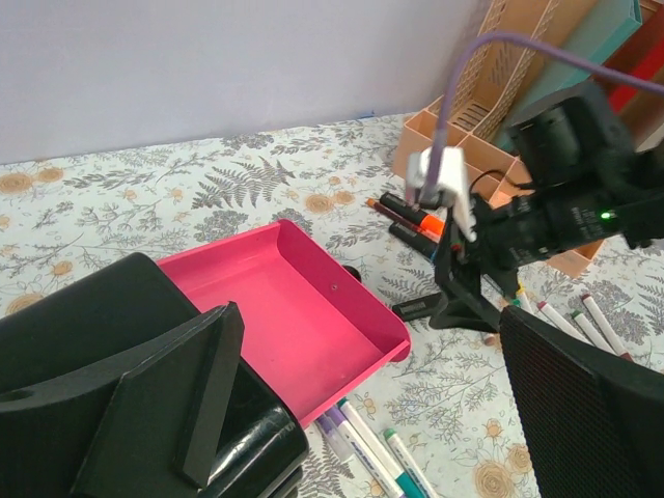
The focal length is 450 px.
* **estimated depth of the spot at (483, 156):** 0.653 metres
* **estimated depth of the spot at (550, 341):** 0.101 metres
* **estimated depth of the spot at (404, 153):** 0.678 metres
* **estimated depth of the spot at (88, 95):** 0.599 metres
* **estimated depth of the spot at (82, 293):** 0.300 metres
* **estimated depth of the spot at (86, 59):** 0.566 metres
